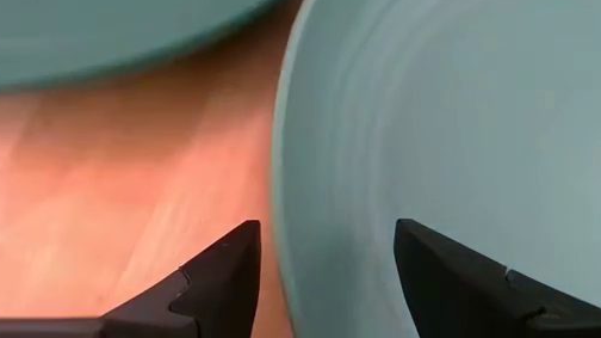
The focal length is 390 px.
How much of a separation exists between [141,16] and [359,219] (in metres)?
0.100

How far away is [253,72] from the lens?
0.449 feet

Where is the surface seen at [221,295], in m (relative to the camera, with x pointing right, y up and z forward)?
(-0.014, -0.022, 0.067)

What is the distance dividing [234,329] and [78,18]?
11.4 centimetres

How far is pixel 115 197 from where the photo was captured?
0.116 m

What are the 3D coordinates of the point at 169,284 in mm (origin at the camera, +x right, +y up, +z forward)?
(-23, -20, 66)

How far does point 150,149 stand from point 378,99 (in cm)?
7.7

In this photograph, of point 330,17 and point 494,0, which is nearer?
point 330,17

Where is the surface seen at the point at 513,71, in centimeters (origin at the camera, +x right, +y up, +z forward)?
(8.1, 3.7, 14.8)

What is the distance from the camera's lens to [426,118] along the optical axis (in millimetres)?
137

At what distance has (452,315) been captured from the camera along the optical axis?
0.245ft

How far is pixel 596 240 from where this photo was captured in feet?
0.452

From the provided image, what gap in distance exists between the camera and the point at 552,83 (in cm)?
15.0

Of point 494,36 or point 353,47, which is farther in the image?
point 494,36

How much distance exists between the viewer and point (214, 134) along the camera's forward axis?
0.128 meters

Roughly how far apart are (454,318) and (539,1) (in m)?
0.141

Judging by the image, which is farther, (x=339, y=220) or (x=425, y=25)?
(x=425, y=25)

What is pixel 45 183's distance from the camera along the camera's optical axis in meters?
0.114

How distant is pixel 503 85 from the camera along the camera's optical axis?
0.146 meters

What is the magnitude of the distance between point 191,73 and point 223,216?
2.02 inches

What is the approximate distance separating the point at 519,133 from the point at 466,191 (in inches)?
1.28
